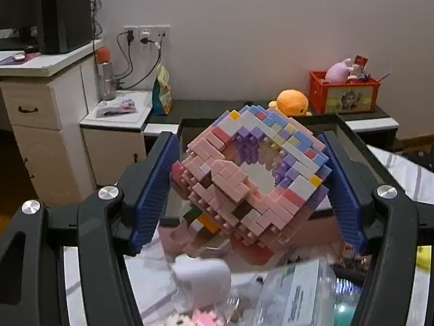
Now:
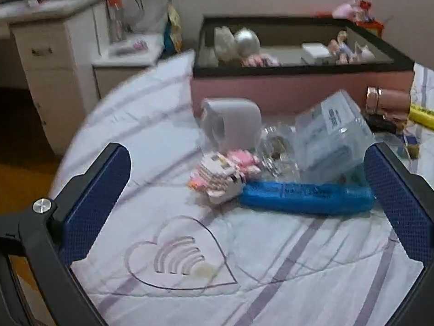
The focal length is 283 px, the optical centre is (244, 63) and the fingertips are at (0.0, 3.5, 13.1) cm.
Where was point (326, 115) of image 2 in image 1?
[293, 295]
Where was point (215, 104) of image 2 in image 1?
[182, 271]
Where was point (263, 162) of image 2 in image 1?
out of view
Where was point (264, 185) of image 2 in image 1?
out of view
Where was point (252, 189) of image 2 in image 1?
out of view
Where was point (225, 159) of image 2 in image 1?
[189, 324]
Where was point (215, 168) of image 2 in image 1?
out of view
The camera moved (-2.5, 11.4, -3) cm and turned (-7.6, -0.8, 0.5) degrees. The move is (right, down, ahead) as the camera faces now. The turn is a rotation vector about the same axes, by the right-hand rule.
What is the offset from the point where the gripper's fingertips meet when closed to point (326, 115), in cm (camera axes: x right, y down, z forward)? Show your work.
Match in image 1: (293, 295)
Lens distortion: too large to triangulate
Depth by eye ~ 23.0 cm
Right of the camera ~ 7.0 cm
Down from the camera ~ 4.4 cm
Offset = (right, down, depth) - fingertips = (7.0, 4.4, 23.0) - (0.0, 3.5, 13.1) = (7.0, 0.9, 9.9) cm
Between the fingers? no
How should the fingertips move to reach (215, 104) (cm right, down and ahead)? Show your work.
Match in image 1: (182, 271)
Lens distortion: too large to triangulate
Depth by eye ~ 23.6 cm
Right of the camera = (x - centre x) * depth / focal length = (215 - 244) * 23.6 / 283 = -2.4 cm
Down from the camera = (y - centre y) * depth / focal length = (104 - 63) * 23.6 / 283 = 3.4 cm
Offset = (right, down, depth) - fingertips = (-2.4, 3.4, 23.6) - (0.0, 3.5, 13.1) = (-2.4, -0.1, 10.5) cm
Between the fingers? no
